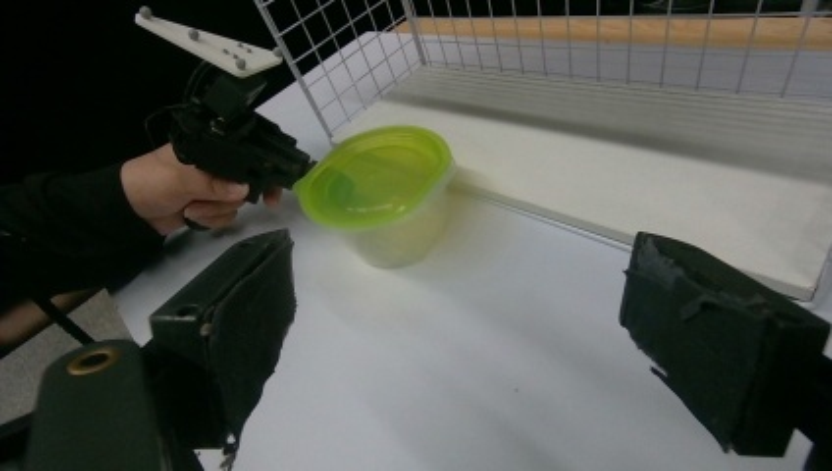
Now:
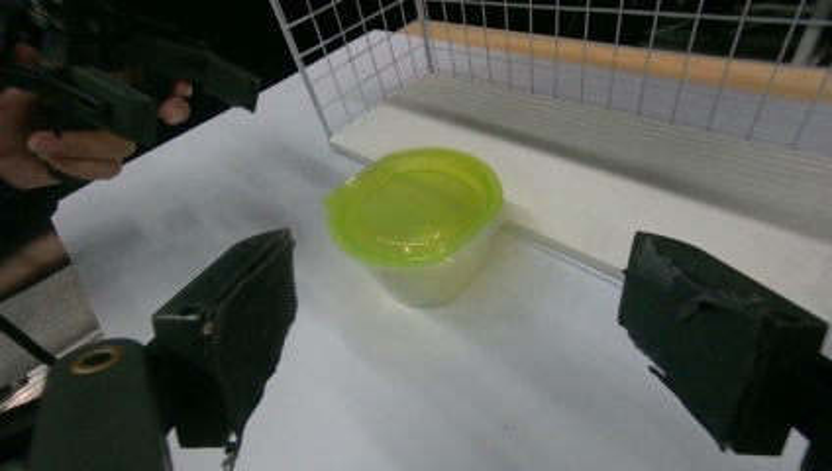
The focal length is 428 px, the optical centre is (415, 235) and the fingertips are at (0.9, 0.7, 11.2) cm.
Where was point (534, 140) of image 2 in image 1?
[526, 118]
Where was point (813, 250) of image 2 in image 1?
[808, 192]
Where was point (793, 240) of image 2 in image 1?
[787, 184]
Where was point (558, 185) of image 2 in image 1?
[550, 157]
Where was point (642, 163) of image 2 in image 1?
[632, 128]
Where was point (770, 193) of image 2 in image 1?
[761, 142]
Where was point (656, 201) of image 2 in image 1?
[646, 162]
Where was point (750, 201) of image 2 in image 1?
[741, 152]
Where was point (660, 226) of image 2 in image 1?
[650, 186]
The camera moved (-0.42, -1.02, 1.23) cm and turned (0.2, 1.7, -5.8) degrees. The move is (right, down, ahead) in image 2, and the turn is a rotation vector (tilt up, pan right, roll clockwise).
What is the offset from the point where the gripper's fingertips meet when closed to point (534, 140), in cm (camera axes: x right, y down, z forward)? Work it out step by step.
Same point in image 1: (526, 118)
Lens distortion: small, but the point shifts too little to triangulate reliably
Estimated depth: about 35.2 cm
Right of the camera = (x - centre x) * depth / focal length = (534 - 415) * 35.2 / 428 = 9.8 cm
Down from the camera = (y - centre y) * depth / focal length = (140 - 235) * 35.2 / 428 = -7.8 cm
Offset = (right, down, depth) - fingertips = (9.8, -7.8, 35.2) - (0.9, 0.7, 11.2) = (8.9, -8.5, 24.0) cm
Between the fingers? no
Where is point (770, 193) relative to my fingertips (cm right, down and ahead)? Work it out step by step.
Same point in image 1: (761, 142)
Lens distortion: small
Without the rotation = (761, 142) rotated by (-0.2, -1.7, 5.8) degrees = (748, 180)
Shift in x = 748 - 770 = -22 px
Pixels from centre = 748 - 415 = 333 px
Depth = (focal length * move right - pixels from centre * move ahead) / shift = (428 * (-0.42) - 333 * 1.23) / (-22) = (-179.76 - 409.59) / (-22) = -589.35 / (-22) = 26.8 cm
Right of the camera: about 22.5 cm
Down from the camera: about -2.6 cm
Offset = (right, down, depth) - fingertips = (22.5, -2.6, 26.8) - (0.9, 0.7, 11.2) = (21.6, -3.3, 15.6) cm
Between the fingers? no
